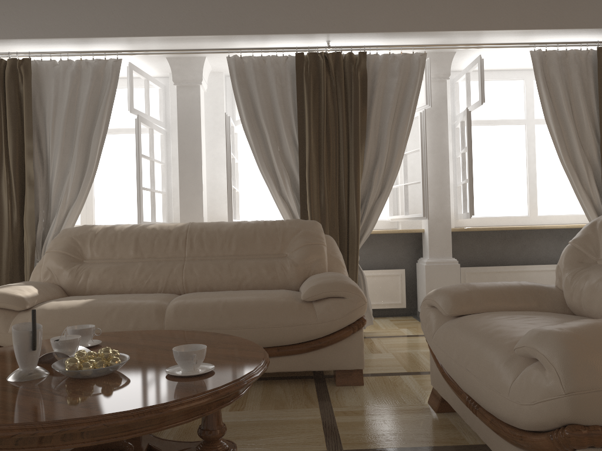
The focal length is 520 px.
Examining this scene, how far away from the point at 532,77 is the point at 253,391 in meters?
4.08

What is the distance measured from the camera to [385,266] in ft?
15.8

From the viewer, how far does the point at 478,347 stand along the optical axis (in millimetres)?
1730

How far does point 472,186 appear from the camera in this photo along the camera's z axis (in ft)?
14.1

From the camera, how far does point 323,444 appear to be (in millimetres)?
1989

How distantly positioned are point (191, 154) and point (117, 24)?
3.72 feet

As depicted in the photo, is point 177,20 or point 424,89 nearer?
point 177,20

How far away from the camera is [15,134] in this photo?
397 cm

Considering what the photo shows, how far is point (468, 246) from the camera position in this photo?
485cm

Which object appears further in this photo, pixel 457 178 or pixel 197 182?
pixel 457 178

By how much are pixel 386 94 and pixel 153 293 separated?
237 cm

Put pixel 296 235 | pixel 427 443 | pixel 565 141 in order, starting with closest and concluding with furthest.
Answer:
pixel 427 443 → pixel 296 235 → pixel 565 141

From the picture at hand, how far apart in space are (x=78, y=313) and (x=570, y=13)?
4031 mm

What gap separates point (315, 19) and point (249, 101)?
80cm

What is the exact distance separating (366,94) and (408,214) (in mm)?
1165

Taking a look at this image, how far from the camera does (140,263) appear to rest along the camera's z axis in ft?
10.7

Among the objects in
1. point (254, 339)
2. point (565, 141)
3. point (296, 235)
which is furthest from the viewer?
point (565, 141)

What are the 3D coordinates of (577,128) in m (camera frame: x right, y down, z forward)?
(2.23, -0.78, 4.20)

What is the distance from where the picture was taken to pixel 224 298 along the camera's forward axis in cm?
278

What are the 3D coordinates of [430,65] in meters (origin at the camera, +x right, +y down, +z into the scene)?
(1.07, -1.33, 4.31)

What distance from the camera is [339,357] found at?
2735 mm

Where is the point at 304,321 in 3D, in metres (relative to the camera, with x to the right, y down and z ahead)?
(0.02, 0.49, 2.68)

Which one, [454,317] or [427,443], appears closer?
[427,443]
